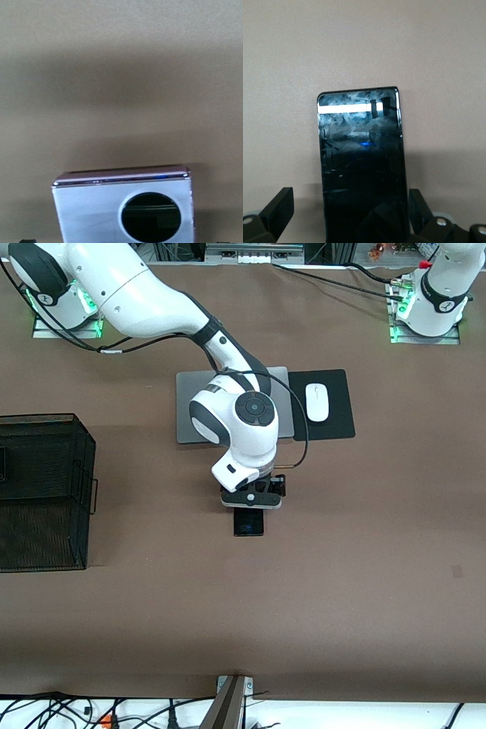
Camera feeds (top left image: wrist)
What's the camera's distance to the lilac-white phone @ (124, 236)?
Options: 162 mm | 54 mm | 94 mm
162 mm
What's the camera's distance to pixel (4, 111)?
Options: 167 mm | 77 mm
167 mm
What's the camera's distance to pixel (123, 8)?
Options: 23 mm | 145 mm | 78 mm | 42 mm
145 mm
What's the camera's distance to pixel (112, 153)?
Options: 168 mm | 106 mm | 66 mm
168 mm
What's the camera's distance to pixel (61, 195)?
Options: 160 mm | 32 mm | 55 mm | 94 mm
160 mm
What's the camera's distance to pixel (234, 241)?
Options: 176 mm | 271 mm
176 mm
